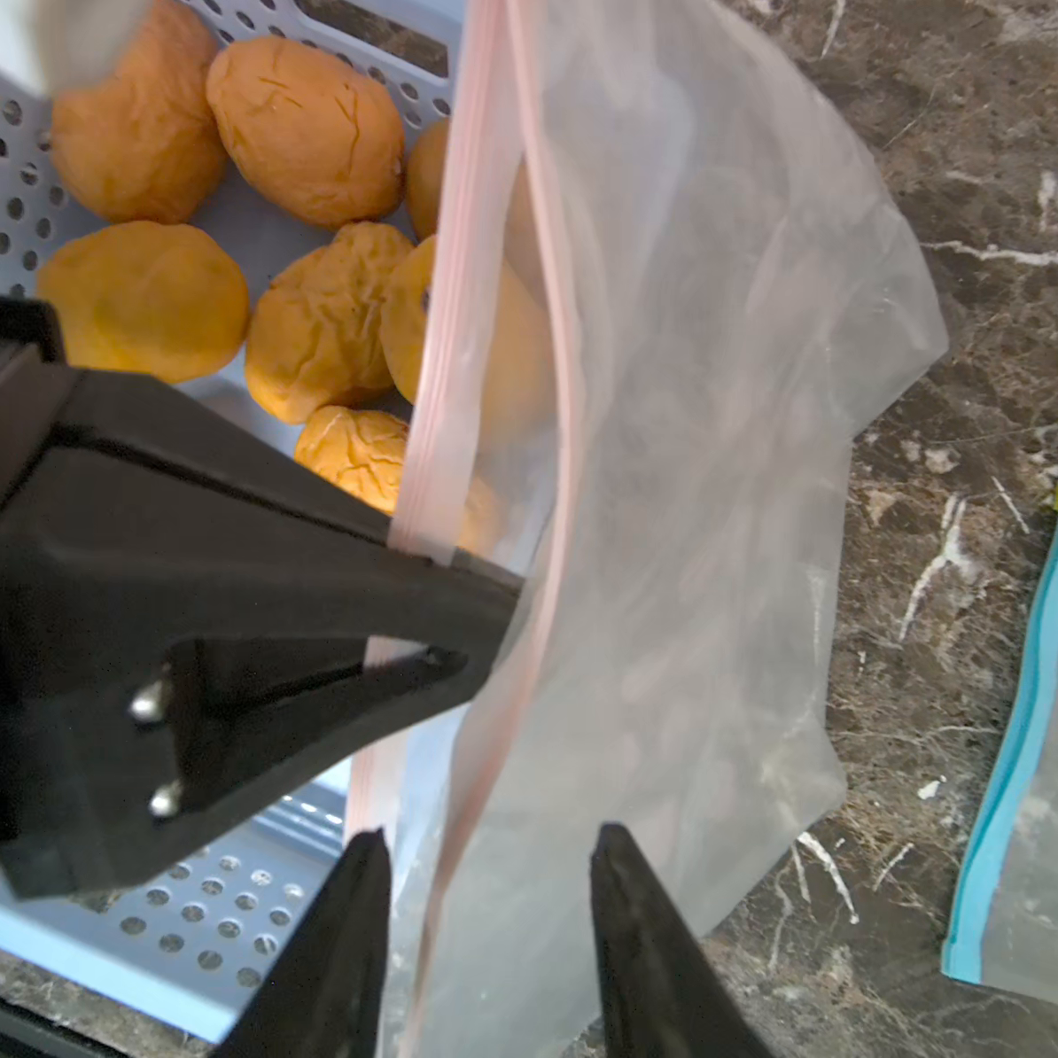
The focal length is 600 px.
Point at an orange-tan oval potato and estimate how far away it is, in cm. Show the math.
Location: (310, 121)
Edge pixels: (208, 74), (400, 187)
Size in pixels = sqrt((400 - 208)^2 + (187 - 74)^2) = 223 px
Physical size ≈ 8.5 cm
Depth = focal length * physical size / size in pixels = 600 * 8.5 / 223 = 22.9 cm
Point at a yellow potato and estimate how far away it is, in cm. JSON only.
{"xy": [316, 361], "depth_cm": 23.5}
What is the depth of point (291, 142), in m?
0.23
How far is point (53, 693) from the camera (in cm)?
7.1
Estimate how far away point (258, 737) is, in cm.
10.4
